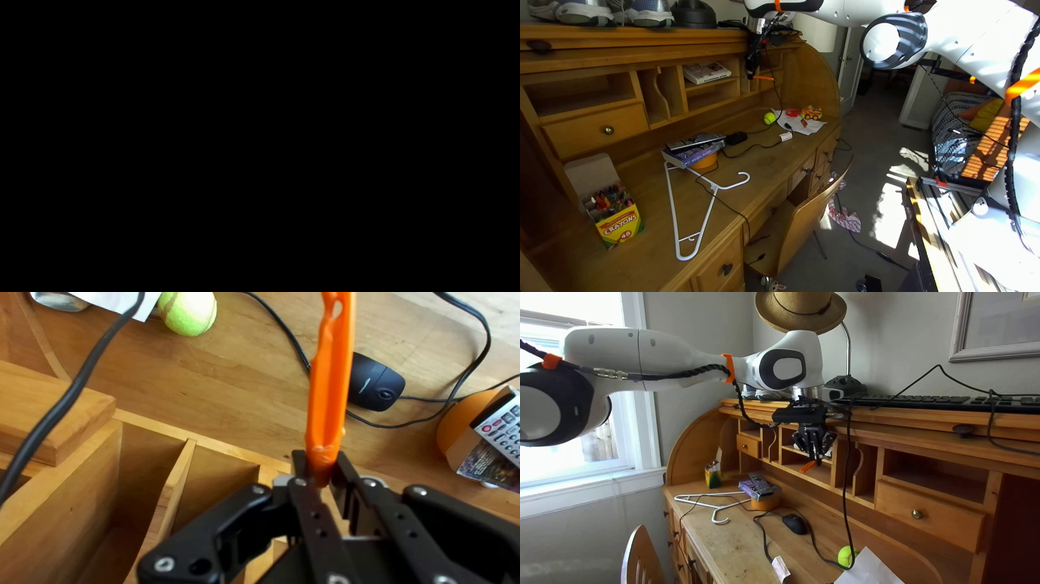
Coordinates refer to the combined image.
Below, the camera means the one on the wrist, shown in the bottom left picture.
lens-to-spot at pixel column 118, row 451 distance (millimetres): 279
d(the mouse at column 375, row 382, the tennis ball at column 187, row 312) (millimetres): 236
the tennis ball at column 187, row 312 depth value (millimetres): 314
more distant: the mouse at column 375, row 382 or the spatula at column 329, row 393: mouse
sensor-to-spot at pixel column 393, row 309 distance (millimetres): 356
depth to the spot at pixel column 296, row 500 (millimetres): 110
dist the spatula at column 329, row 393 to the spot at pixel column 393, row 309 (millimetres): 288
